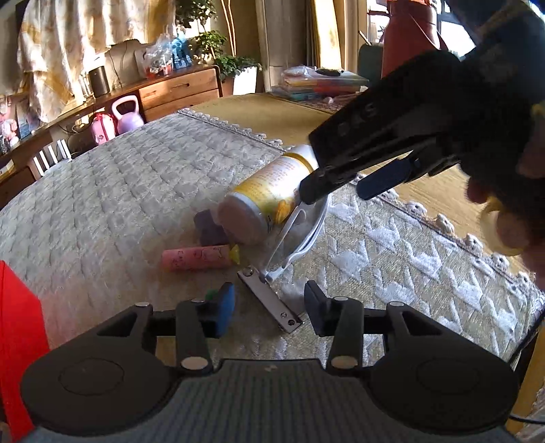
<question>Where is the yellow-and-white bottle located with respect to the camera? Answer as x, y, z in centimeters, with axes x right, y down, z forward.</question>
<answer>(-0.1, -2.6, 18.7)</answer>
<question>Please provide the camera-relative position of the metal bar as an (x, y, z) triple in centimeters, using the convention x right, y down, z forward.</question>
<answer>(0.2, 4.8, 16.3)</answer>
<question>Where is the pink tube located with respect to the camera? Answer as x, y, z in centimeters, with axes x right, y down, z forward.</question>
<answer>(-5.3, 2.4, 18.2)</answer>
